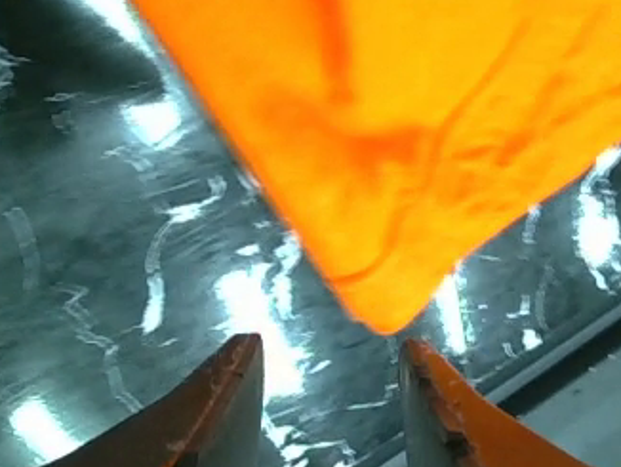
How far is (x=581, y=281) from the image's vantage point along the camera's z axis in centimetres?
31.6

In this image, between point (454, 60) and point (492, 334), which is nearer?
point (454, 60)

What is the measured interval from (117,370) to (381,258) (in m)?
0.085

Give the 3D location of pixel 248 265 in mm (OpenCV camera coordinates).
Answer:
(-18, 10, 224)

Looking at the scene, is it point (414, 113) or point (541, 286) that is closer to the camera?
point (414, 113)

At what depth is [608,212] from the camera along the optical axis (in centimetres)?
30.0

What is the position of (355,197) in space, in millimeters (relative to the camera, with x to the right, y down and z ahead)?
(13, -10, 211)

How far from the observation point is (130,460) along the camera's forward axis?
0.081 m

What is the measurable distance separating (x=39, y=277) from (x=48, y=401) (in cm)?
4.2

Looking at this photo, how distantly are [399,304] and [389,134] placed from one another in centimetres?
5.6

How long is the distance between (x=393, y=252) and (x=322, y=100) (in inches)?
2.15

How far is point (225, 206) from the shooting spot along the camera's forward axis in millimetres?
210

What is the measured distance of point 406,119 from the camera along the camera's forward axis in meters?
0.213

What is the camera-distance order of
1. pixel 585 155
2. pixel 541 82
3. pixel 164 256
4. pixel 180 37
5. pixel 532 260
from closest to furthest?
pixel 180 37, pixel 164 256, pixel 541 82, pixel 585 155, pixel 532 260

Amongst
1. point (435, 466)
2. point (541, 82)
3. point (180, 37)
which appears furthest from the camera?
point (541, 82)

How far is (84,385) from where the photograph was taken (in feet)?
0.712

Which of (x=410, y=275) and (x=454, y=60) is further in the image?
(x=410, y=275)

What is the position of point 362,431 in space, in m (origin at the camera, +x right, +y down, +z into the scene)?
(0.021, 0.079, 0.293)

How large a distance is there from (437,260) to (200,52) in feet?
0.344

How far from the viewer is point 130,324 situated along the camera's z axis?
0.703 feet

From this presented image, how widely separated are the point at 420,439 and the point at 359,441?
182mm

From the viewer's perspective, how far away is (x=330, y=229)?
0.210m

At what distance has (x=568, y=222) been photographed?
0.290 m
